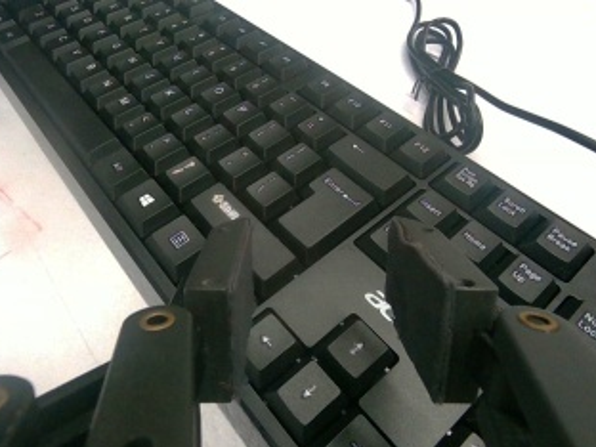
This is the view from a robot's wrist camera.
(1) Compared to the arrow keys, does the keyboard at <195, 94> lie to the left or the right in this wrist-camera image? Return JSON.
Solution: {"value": "left"}
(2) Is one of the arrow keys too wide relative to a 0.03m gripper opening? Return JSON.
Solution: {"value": false}
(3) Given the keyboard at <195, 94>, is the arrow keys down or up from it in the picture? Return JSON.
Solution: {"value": "down"}
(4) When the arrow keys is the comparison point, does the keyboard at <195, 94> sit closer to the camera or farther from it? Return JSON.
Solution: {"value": "farther"}
